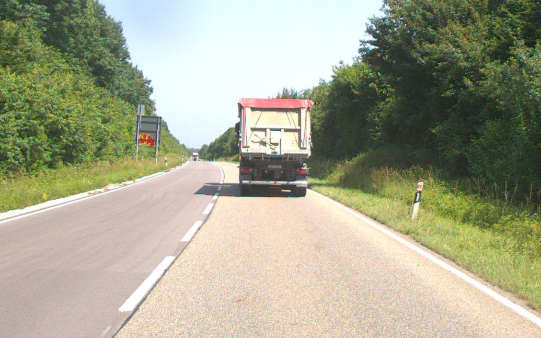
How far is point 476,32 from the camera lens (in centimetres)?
3077

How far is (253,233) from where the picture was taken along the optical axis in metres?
14.9

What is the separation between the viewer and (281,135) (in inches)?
1049

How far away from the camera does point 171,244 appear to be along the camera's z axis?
1299cm

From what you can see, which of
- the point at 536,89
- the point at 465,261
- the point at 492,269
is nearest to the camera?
the point at 492,269

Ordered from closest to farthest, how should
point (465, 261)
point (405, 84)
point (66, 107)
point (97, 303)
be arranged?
point (97, 303) < point (465, 261) < point (405, 84) < point (66, 107)

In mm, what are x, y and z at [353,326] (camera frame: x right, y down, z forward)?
(752, 1353, 7007)

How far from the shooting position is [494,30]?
28290 mm

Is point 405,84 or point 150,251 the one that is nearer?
point 150,251

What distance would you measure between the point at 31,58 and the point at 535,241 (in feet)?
135

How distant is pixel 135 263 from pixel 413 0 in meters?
25.5

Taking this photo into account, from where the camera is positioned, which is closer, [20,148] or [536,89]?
[536,89]

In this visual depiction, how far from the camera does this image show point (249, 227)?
16.2 metres

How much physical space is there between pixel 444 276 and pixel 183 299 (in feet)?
11.9

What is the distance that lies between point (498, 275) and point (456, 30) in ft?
72.2

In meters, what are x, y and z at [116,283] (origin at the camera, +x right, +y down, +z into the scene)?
(-1.81, 1.29, 9.22)

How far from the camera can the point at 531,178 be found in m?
20.8

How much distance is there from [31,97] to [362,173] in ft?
51.9

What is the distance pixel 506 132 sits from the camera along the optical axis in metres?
25.2

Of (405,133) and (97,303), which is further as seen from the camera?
(405,133)

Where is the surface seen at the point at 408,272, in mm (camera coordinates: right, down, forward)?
(1831, 1300, 10198)

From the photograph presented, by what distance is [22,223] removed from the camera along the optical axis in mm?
15971

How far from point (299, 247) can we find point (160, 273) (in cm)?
347
